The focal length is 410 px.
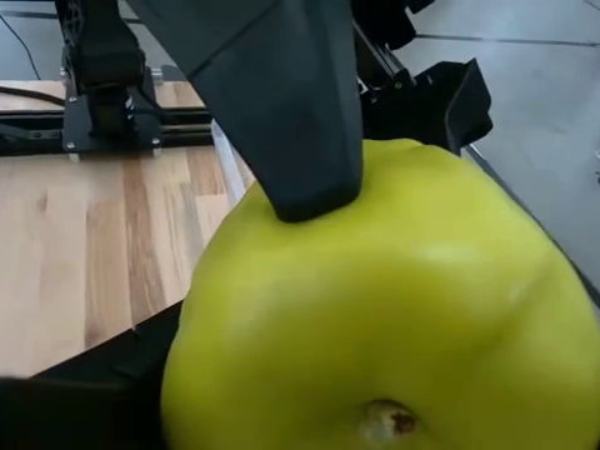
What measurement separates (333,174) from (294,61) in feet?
0.06

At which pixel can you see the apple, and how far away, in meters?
(388, 313), 0.053 meters

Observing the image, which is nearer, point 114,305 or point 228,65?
point 228,65

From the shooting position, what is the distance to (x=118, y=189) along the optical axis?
0.54 m

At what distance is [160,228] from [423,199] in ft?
1.61

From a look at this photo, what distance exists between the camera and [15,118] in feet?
1.89

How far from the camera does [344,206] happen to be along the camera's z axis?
6.3cm

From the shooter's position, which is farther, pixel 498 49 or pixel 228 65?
pixel 498 49

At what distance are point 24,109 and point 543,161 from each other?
8.461 feet

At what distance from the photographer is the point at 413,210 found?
60 mm

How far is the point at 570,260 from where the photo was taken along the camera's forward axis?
1862mm

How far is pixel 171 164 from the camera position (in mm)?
592

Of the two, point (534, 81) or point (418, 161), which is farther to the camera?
point (534, 81)

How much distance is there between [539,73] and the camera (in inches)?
125.48

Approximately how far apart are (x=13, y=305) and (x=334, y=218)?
1.531 feet

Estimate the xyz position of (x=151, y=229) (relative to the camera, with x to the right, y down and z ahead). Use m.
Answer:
(-0.184, 0.005, 0.509)

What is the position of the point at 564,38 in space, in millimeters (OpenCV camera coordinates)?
(2563, -1812, 3816)

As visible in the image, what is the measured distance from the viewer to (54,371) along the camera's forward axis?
0.203 ft
